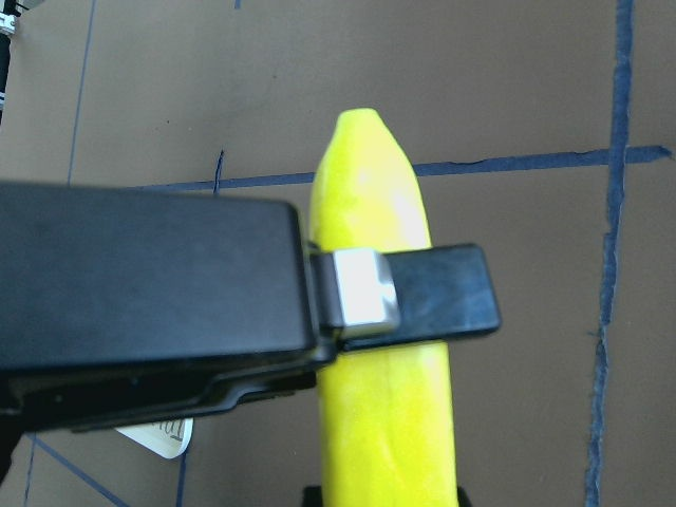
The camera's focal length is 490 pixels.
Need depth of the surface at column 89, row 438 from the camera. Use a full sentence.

The estimated depth of the surface at column 89, row 438 from the camera is 664 mm.

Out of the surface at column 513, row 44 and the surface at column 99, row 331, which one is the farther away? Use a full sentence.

Out of the surface at column 513, row 44 and the surface at column 99, row 331, the one further from the camera is the surface at column 513, row 44.

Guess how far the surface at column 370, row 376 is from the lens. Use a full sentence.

The surface at column 370, row 376 lies at roughly 109 mm from the camera.

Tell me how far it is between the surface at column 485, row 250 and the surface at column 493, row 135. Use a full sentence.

A string stretched from the surface at column 485, row 250 to the surface at column 493, row 135 would measure 83 mm.

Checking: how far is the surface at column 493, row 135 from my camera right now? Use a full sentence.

From where the picture was taken, the surface at column 493, row 135 is about 350 mm away.

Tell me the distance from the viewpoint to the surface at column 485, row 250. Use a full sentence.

Along the camera's viewing axis, the surface at column 485, row 250 is 345 mm out.

